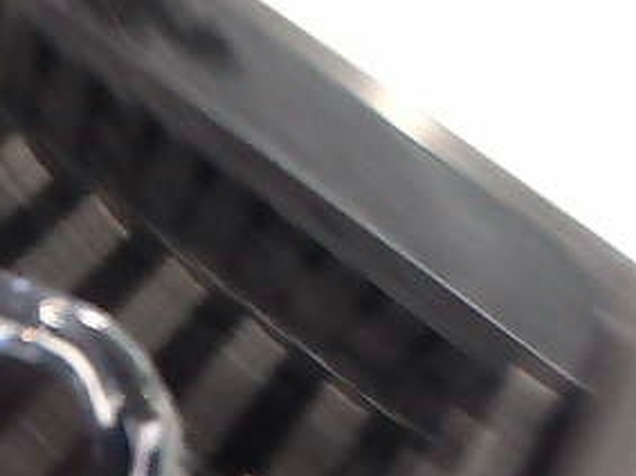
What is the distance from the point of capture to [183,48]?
0.911ft

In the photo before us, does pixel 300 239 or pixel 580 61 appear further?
pixel 580 61

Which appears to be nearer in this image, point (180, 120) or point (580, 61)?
point (180, 120)

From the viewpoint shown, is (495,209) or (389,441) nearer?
(495,209)

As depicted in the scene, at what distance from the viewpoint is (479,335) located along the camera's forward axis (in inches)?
10.68

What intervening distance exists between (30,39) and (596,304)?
174 mm

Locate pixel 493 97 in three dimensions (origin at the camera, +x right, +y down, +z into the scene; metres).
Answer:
(0.056, -0.044, 0.322)

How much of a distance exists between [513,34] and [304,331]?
0.404 feet

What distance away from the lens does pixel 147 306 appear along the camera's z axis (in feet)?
1.037

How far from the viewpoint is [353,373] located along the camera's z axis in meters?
0.314

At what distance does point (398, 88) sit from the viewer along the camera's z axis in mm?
306

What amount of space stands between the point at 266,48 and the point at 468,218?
7.5 centimetres

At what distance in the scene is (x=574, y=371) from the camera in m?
0.266

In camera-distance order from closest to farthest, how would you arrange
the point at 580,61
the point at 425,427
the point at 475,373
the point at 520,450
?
the point at 520,450, the point at 475,373, the point at 425,427, the point at 580,61

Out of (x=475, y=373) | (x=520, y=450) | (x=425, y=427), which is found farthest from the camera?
(x=425, y=427)

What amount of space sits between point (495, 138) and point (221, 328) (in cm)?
10.3

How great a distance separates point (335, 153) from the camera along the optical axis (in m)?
0.276

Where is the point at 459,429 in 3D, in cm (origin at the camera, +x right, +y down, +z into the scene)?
(3.9, 5.2, 29.0)

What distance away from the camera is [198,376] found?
1.017 feet

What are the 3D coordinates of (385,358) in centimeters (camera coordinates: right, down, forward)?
(1.9, 3.4, 30.0)

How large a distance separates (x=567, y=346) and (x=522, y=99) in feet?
0.300

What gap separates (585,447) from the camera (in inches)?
10.08

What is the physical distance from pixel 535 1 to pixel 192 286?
157 mm
